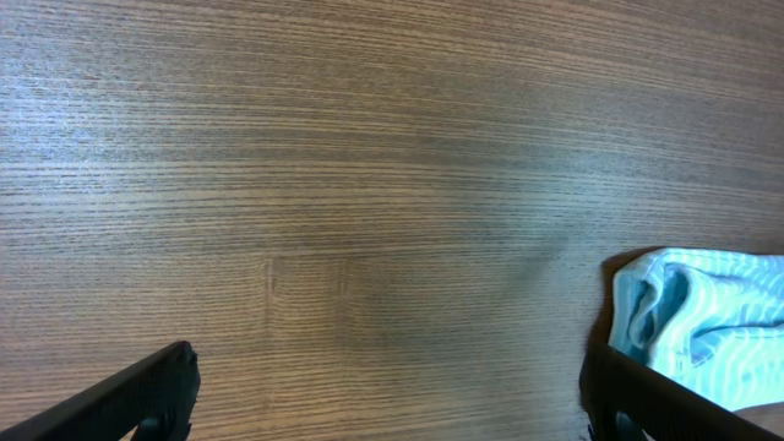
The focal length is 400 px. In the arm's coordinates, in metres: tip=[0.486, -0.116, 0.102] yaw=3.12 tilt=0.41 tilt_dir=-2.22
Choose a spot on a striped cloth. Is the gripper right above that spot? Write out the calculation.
Striped cloth: at (698, 298)
Where the gripper would land: (336, 260)
Error right in the image ≈ 0.218 m
Error up in the image ≈ -0.030 m
Image right, in the arm's axes = (cos(yaw), sin(yaw)) = (cos(3.12), sin(3.12)) = (-1.000, 0.022)
Image up, in the arm's axes = (-sin(yaw), cos(yaw)) = (-0.022, -1.000)
Move = error right × image right + error up × image up = 0.218 × (-1.000, 0.022) + (-0.030) × (-0.022, -1.000) = (-0.217, 0.035) m
Target = tip + move = (0.486, -0.116) + (-0.217, 0.035) = (0.269, -0.081) m
Distance to move = √((-0.217)² + 0.035²) = 0.220 m
Lined up (within 0.02 m)? 0.220 ≥ 0.02, so no
